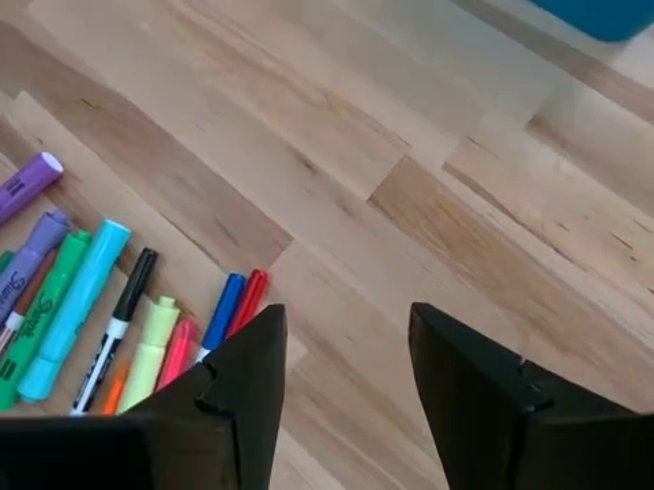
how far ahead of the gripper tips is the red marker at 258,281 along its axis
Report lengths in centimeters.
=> 14.6
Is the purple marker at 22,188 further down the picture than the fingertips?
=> no
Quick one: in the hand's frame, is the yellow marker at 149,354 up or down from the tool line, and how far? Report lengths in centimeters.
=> down: 9.8
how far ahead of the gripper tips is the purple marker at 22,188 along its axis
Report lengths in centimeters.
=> 19.3
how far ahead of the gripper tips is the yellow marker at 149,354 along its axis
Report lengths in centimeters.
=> 12.8
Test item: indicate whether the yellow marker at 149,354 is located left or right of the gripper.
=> left
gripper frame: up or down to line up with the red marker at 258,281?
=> down
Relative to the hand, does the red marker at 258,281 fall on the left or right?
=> left
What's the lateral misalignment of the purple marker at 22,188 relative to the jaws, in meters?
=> left: 0.203
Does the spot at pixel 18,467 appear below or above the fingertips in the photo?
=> below
